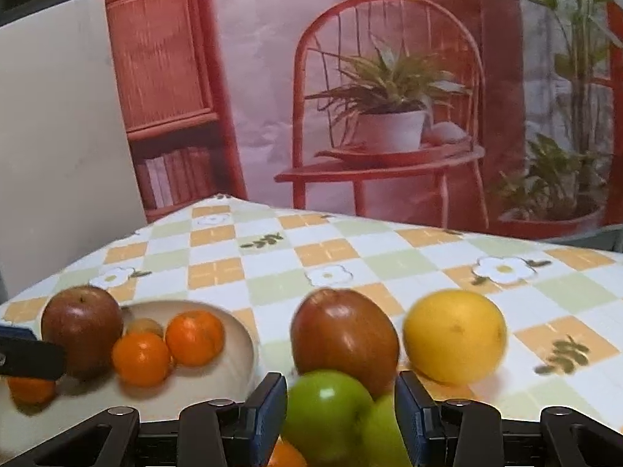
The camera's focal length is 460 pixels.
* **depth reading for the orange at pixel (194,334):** 28.3 centimeters
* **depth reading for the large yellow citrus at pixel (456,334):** 23.4 centimeters
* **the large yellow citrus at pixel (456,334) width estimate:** 5.8 centimeters
